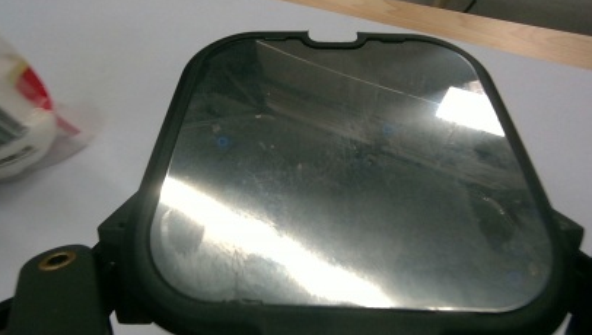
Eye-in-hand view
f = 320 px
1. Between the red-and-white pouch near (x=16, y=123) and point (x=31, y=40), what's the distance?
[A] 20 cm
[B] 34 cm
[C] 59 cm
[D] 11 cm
A
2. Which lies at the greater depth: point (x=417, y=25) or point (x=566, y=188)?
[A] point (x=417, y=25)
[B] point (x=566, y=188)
A
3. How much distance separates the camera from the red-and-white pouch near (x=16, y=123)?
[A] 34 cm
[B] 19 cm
B
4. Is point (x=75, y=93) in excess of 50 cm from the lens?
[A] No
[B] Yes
A
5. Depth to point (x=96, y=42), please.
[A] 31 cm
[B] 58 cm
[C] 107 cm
A
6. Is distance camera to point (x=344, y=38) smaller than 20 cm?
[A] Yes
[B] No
B
